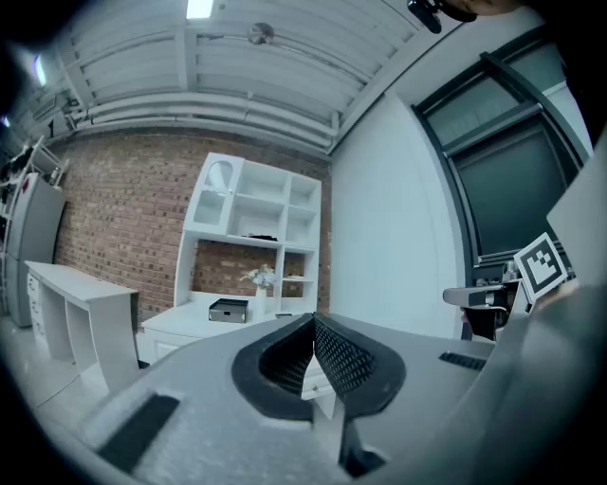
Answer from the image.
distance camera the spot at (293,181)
124.7 cm.
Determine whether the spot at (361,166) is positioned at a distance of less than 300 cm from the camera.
Yes.
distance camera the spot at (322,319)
Depth: 9.6 cm.
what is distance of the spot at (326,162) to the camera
Around 176.9 cm.
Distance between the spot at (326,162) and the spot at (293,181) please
Estimated: 83.1 cm.
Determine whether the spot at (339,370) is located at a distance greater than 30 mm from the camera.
Yes.
